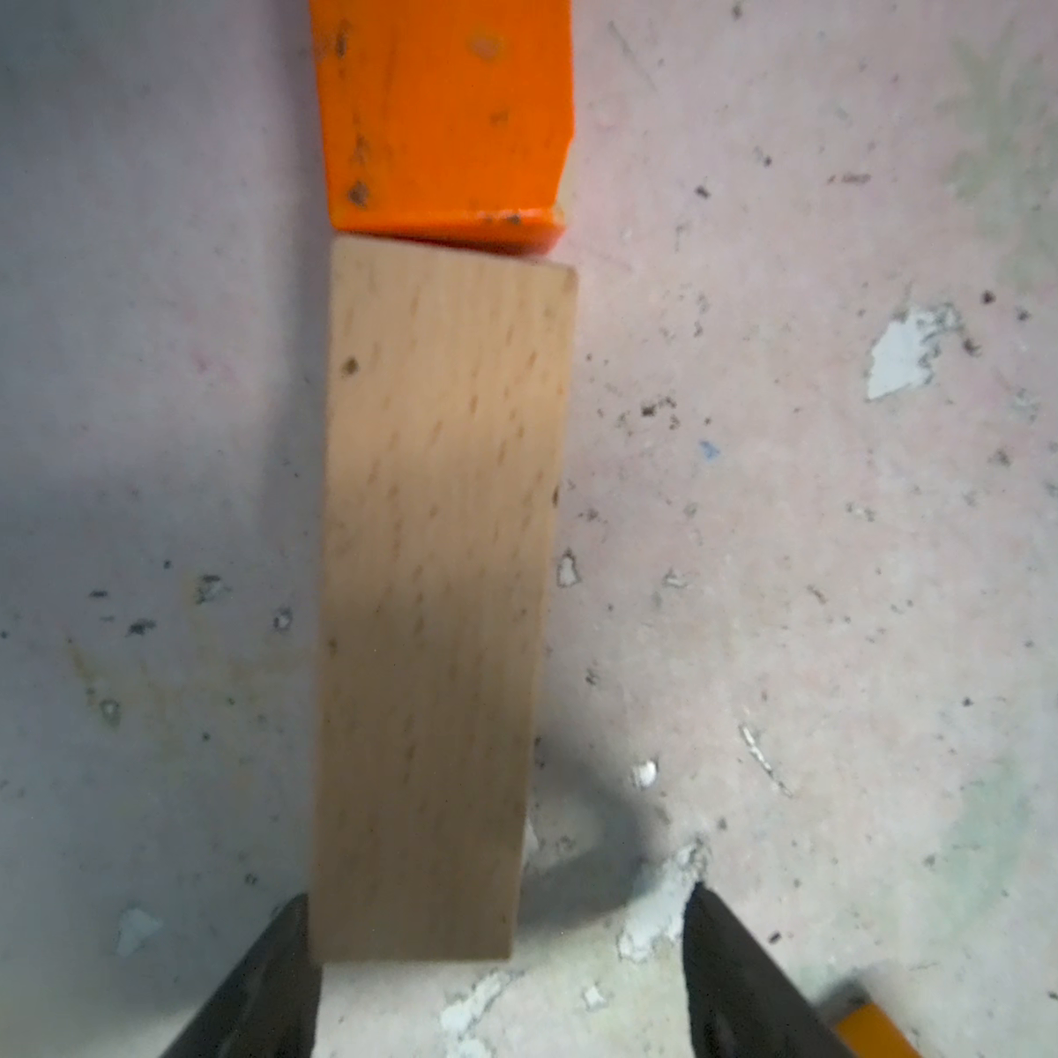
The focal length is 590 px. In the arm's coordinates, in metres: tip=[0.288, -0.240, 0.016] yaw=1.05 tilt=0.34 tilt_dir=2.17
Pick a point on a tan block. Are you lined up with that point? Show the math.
Tan block: at (435, 588)
Going straight down, the gripper lands at: (503, 900)
Gap right in the image: about -0.011 m
Gap up in the image: about 0.050 m
Image right, in the arm's axes = (cos(yaw), sin(yaw)) = (cos(1.05), sin(1.05)) = (0.498, 0.867)
Image up, in the arm's axes = (-sin(yaw), cos(yaw)) = (-0.867, 0.498)
Move = gap right * image right + gap up * image up = -0.011 * (0.498, 0.867) + 0.050 * (-0.867, 0.498) = (-0.049, 0.015) m
Target = tip + move = (0.288, -0.240) + (-0.049, 0.015) = (0.239, -0.225) m
Distance to move = sqrt((-0.049)^2 + 0.015^2) = 0.051 m
Lined up (within 0.02 m)? 0.051 >= 0.02, so no
